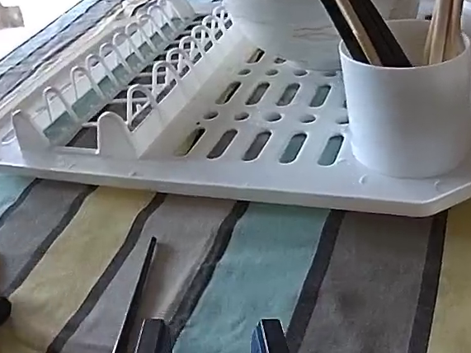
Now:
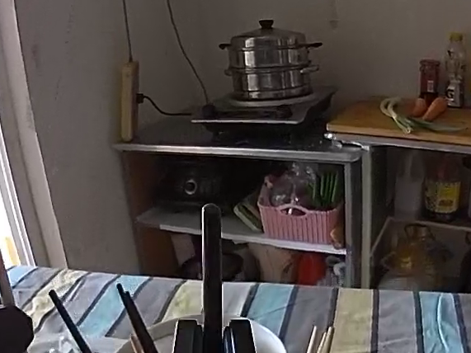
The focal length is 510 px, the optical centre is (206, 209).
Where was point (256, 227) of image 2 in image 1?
out of view
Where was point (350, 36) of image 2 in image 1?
out of view
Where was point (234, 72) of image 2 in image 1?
out of view
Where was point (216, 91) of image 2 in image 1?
out of view
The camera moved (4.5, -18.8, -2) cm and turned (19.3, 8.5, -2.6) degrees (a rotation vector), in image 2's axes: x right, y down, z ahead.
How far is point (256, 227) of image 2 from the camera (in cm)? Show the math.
Match in image 1: out of view, so can't triangulate
Estimated depth ≈ 143.2 cm
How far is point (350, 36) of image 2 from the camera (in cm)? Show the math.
Match in image 1: out of view, so can't triangulate
Estimated depth ≈ 151.0 cm
